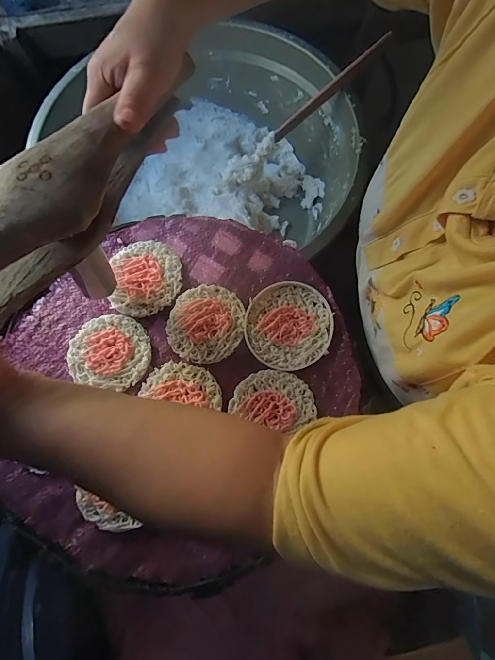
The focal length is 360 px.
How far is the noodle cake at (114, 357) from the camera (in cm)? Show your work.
Endpoints: (66, 356), (151, 355)
Physical span ≈ 8.4 cm
Span in the image = √((151 - 66)² + (356 - 355)²) = 85 px
Distance = focal length · physical span / span in the image = 360 · 8.4 / 85 = 35.6 cm
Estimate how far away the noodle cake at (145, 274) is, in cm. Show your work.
Endpoints: (144, 241), (144, 318)
Physical span ≈ 7.9 cm
Span in the image = 318 - 241 = 77 px
Distance = focal length · physical span / span in the image = 360 · 7.9 / 77 = 36.9 cm
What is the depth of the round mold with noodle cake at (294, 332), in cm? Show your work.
Endpoints: (289, 281), (289, 372)
Physical span ≈ 9.0 cm
Span in the image = 372 - 281 = 91 px
Distance = focal length · physical span / span in the image = 360 · 9.0 / 91 = 35.6 cm
